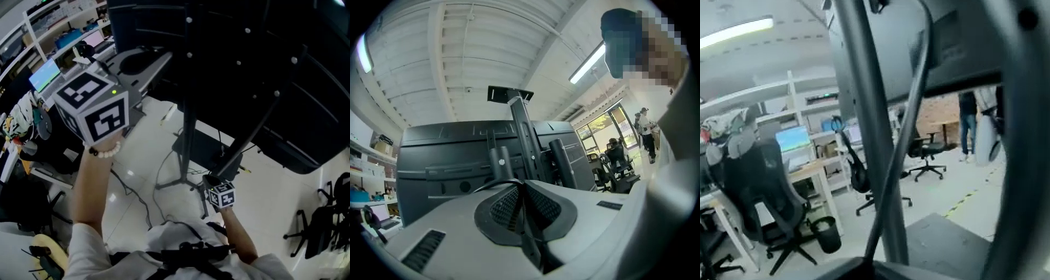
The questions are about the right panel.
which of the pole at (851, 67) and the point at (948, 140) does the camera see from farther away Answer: The point at (948, 140).
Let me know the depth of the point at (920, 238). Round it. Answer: ~0.4 meters.
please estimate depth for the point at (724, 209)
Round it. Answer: ~0.8 meters.
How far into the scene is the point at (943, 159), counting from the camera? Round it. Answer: ~3.2 meters.
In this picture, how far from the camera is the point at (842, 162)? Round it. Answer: ~2.4 meters.
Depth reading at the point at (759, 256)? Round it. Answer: ~1.1 meters.
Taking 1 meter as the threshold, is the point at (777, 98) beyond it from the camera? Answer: Yes.
